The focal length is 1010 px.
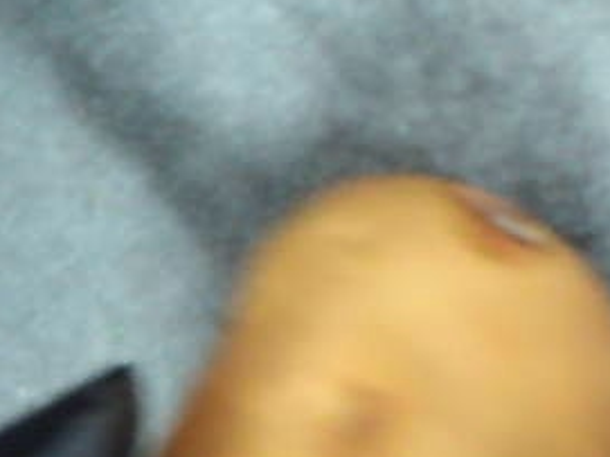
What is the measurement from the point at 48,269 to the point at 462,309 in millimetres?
85

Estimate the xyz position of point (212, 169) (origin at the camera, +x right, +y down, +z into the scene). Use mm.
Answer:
(-13, -9, 153)

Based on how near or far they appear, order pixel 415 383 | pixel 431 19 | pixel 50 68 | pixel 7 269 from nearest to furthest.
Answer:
1. pixel 415 383
2. pixel 431 19
3. pixel 50 68
4. pixel 7 269

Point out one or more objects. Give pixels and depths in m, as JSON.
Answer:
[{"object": "potato", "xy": [390, 444], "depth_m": 0.105}]

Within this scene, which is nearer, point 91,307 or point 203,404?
point 203,404

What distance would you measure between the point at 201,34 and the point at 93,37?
0.055ft

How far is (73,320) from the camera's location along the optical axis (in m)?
0.176

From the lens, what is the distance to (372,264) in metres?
0.114

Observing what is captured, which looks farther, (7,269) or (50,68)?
(7,269)

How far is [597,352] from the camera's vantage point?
115 millimetres

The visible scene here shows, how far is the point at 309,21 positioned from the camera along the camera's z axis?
0.448 feet

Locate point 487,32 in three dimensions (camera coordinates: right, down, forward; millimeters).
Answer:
(23, -25, 128)

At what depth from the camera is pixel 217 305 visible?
16.4 cm

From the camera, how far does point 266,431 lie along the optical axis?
0.109 m

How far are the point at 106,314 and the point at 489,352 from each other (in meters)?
0.082

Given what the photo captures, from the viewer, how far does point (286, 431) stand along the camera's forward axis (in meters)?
0.108

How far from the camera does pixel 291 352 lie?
0.369 feet

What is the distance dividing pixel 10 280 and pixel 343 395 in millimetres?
86
